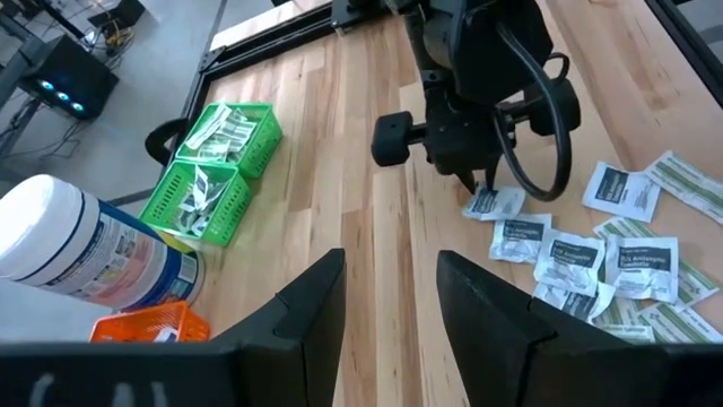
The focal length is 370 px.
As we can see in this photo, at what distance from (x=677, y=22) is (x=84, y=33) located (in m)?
4.773

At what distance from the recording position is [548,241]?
34.8 cm

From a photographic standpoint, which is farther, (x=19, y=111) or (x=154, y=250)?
(x=19, y=111)

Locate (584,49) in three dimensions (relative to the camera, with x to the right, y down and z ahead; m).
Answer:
(0.269, -0.192, 0.441)

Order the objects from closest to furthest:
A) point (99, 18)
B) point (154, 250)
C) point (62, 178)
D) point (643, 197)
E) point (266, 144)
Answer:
point (643, 197) < point (154, 250) < point (266, 144) < point (62, 178) < point (99, 18)

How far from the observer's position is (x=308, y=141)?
559 mm

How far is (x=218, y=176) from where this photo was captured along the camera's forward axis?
1.766 feet

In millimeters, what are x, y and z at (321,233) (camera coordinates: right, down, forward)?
(-53, 34, 464)

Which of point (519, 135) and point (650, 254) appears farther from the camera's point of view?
point (519, 135)

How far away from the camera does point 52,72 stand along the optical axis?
2.819 metres

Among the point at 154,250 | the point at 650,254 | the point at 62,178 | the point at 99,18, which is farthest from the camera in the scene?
the point at 99,18

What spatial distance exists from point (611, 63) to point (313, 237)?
0.407 meters

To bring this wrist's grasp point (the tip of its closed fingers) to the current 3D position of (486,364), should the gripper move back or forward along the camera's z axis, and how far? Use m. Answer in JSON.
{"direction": "back", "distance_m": 0.035}

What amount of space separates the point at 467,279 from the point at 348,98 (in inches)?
20.60

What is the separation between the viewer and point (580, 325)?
0.064 meters

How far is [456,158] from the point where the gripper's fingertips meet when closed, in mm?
216

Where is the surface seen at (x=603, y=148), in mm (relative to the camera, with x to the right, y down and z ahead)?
(247, -60, 372)

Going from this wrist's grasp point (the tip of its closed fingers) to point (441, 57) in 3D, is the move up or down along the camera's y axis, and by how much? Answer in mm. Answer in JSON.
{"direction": "up", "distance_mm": 123}

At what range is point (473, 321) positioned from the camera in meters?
0.080

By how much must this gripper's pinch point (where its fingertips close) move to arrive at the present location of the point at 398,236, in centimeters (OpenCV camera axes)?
(2.9, 1.5, 30.9)

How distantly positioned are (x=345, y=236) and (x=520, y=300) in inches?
14.91

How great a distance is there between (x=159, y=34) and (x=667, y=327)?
13.848ft

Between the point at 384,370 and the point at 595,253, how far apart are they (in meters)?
0.222

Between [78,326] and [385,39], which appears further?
[78,326]

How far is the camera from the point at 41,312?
2.079m

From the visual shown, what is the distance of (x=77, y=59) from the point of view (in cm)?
296.8

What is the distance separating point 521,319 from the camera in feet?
0.216
